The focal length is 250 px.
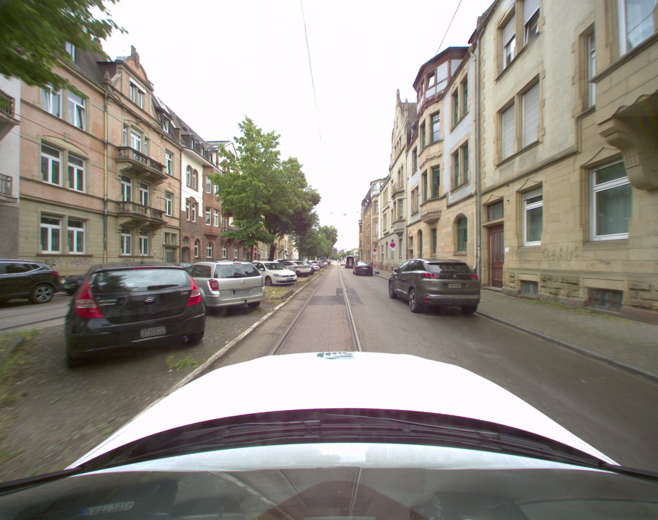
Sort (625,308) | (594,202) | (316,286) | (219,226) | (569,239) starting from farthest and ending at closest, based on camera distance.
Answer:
(219,226), (316,286), (569,239), (594,202), (625,308)

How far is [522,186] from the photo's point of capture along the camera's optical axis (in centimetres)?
900

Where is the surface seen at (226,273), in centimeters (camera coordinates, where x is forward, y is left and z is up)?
(649, 283, -39)

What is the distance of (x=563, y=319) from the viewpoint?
6.01 meters

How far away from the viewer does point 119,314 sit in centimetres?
350

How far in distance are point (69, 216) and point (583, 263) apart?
2327cm

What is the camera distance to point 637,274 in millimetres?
5517

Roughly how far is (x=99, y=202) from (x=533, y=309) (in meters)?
23.1

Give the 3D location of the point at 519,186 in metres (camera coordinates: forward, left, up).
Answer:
(9.10, -6.87, 2.63)

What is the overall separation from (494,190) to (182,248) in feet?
89.0

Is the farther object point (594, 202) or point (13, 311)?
point (13, 311)

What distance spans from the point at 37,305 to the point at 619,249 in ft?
56.6

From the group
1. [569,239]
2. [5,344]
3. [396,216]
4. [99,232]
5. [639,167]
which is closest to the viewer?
[5,344]

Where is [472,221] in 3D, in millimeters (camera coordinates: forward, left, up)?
(12281, -6946, 1833)

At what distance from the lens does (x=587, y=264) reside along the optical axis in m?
6.64

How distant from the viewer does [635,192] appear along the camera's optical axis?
18.3 feet

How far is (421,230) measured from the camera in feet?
66.3

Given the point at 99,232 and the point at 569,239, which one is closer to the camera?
the point at 569,239

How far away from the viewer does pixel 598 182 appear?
689 centimetres

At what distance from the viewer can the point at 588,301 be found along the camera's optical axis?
6677mm

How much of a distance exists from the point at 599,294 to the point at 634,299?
2.89 ft

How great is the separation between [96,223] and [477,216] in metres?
22.2
